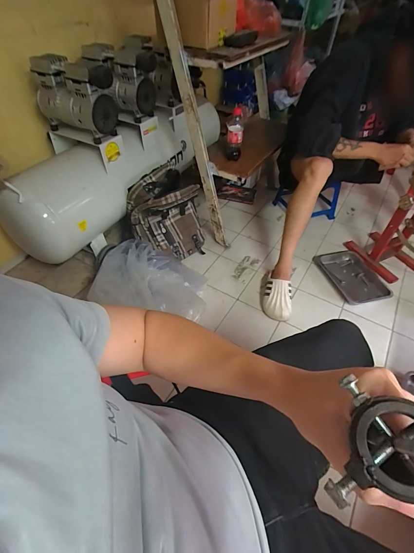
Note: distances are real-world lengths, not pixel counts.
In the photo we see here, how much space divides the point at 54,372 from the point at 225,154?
3.768ft

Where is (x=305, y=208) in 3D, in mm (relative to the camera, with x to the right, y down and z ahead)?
(369, -253, 1092)

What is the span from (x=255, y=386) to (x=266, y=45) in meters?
1.155

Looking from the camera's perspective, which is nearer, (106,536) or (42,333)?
(106,536)

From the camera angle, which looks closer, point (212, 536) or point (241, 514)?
point (212, 536)

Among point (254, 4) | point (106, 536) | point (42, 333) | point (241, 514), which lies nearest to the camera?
point (106, 536)

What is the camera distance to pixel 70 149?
0.989 meters

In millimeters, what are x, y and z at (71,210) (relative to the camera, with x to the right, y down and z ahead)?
(-453, -221, 973)

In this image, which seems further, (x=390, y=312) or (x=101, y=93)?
(x=390, y=312)

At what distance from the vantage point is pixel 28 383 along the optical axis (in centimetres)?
20.0

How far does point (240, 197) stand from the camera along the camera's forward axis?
1.639 metres

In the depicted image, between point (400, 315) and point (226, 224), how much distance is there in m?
0.872

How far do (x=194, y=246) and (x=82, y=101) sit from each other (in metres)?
0.674

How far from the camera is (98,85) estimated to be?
0.808m

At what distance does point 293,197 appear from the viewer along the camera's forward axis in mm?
1097

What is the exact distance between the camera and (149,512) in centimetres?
23.7

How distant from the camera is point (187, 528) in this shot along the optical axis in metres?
0.250

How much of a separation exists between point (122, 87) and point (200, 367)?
3.321 feet

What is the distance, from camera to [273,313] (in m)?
1.140

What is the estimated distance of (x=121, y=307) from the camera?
14.79 inches

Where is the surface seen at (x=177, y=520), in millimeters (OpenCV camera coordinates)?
(-25, 209, 249)

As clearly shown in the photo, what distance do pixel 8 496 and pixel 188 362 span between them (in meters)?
0.194

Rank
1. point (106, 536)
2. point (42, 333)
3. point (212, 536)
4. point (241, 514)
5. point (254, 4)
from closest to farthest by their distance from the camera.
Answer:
point (106, 536)
point (42, 333)
point (212, 536)
point (241, 514)
point (254, 4)
